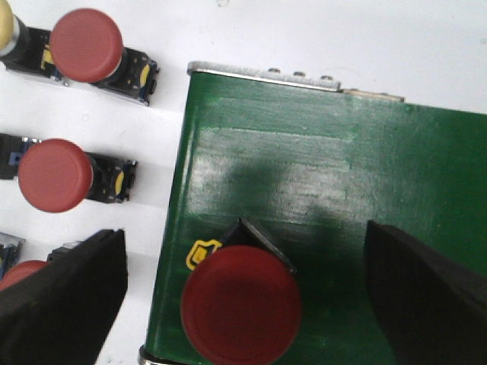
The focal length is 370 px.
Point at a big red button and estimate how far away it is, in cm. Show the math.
Pixel: (241, 306)
Endpoints: (199, 263), (289, 346)
Apparent size = √((289 − 199)² + (346 − 263)²) = 122 px
Physical size ≈ 3.9 cm
Distance = focal length × physical size ÷ apparent size = 370 × 3.9 ÷ 122 = 11.8 cm
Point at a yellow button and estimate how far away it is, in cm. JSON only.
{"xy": [6, 29], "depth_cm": 19.9}
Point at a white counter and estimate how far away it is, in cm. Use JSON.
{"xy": [251, 31], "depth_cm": 26.6}
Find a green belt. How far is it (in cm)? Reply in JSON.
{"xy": [342, 175], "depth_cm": 19.0}
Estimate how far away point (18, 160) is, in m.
0.245
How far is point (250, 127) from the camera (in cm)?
19.3
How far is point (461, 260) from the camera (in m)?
0.186
